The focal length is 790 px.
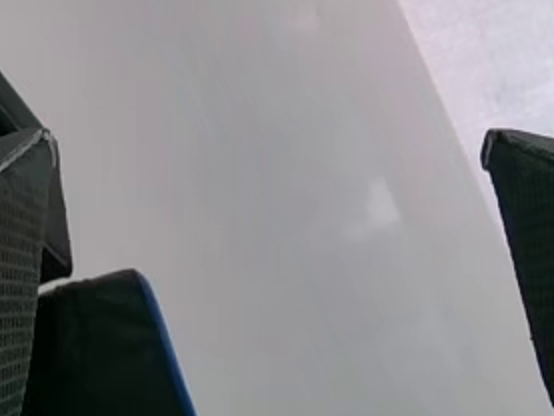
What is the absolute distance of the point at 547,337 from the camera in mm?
96

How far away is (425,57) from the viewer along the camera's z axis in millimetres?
709

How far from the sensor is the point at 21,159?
8.5 cm

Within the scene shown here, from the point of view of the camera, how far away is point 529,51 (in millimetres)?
709

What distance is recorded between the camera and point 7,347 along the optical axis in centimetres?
8.1

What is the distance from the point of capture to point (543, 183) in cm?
9.3

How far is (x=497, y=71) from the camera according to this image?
0.708 m

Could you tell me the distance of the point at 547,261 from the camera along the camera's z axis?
0.306ft
